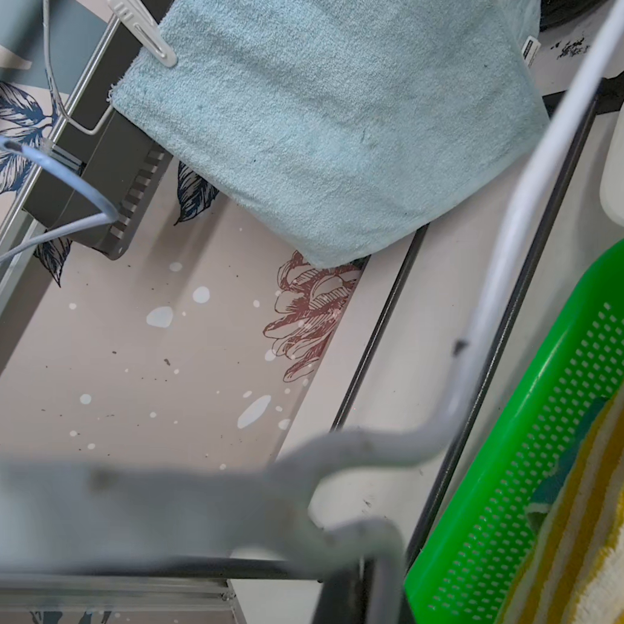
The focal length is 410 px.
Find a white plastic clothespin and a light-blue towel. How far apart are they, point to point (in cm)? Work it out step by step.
White plastic clothespin: at (126, 2), depth: about 29.5 cm
Light-blue towel: at (347, 98), depth: about 38.0 cm
Offset in the image plane: about 15.9 cm
Depth offset = 38.0 - 29.5 = 8.5 cm
Straight-line distance = sqrt(offset in the image plane^2 + depth offset^2) = sqrt(15.9^2 + 8.5^2) = 18.0 cm
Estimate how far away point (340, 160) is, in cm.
41.0
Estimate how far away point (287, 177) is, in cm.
41.1
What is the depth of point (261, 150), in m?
0.390
